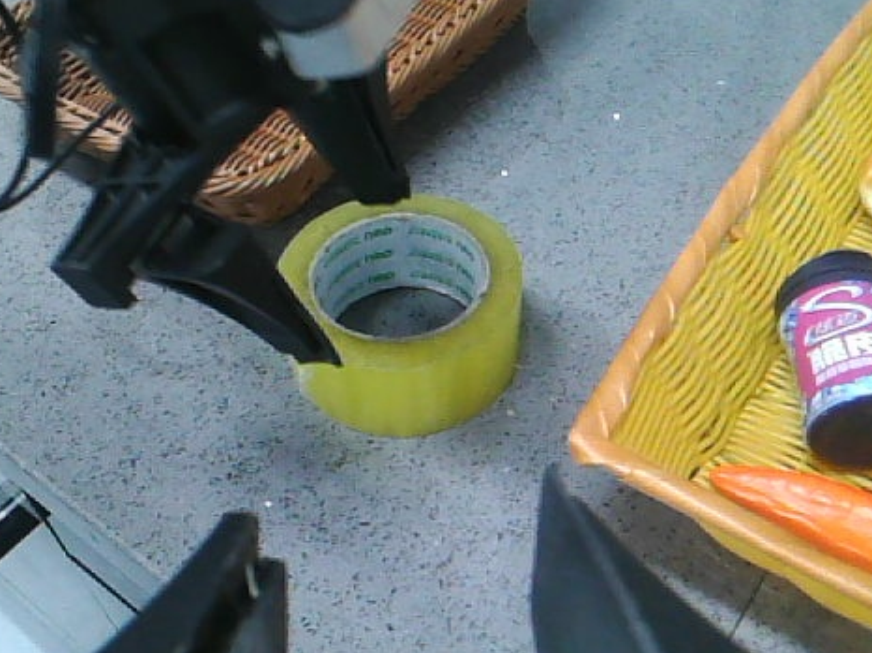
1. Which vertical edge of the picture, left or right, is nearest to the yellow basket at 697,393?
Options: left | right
right
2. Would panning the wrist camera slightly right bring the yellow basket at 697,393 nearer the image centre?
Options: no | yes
yes
